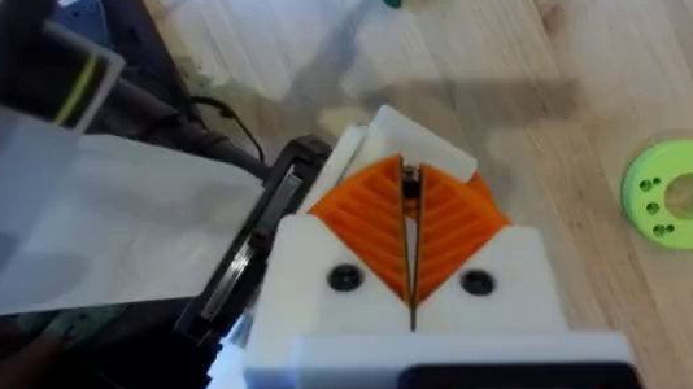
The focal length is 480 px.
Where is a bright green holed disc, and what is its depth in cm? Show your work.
Pixel: (688, 228)
Opposite edges: (683, 140), (683, 248)
Apparent span = 248 − 140 = 108 px
Physical span ≈ 8.6 cm
Distance = focal length × physical span / apparent span = 480 × 8.6 / 108 = 38.2 cm
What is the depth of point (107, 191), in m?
0.145
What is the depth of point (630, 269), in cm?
40.1
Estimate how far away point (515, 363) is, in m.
0.096
